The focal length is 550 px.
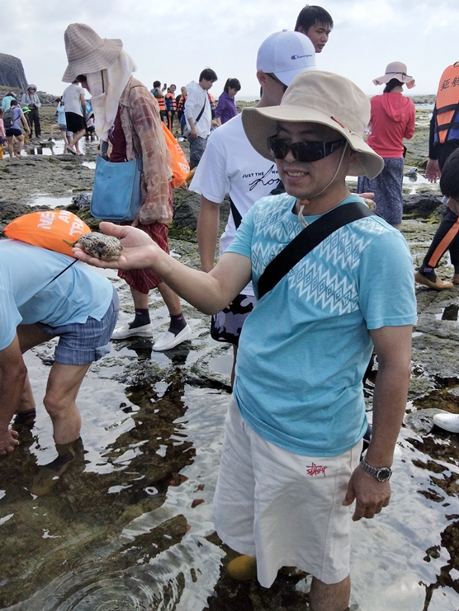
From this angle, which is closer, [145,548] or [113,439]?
[145,548]

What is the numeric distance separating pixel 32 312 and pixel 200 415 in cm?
129

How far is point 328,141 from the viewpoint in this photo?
5.44 feet

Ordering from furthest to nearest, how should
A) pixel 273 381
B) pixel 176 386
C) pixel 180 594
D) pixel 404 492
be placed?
pixel 176 386, pixel 404 492, pixel 180 594, pixel 273 381

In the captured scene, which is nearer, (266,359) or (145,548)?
(266,359)

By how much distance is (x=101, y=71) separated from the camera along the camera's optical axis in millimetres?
3831

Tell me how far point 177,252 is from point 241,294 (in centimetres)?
430

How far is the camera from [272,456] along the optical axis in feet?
5.74

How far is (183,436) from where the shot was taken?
11.1 ft

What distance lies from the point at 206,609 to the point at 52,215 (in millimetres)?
1999

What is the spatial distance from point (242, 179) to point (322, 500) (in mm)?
1690

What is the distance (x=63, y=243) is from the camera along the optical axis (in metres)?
2.81

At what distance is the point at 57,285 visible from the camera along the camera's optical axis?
9.30ft

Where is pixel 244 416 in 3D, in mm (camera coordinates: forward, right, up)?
(1874, 52, -378)

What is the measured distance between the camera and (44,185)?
12.3 m

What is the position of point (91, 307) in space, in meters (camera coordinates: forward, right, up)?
(2.96, -0.74, -0.01)

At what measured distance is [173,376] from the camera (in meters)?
4.08

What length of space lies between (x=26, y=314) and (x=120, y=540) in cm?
123

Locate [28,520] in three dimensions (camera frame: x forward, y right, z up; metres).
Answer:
(2.76, -0.99, -1.06)

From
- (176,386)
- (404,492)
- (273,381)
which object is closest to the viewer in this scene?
(273,381)

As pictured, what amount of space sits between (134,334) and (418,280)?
2.94 meters

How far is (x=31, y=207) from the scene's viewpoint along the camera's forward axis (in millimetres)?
9611
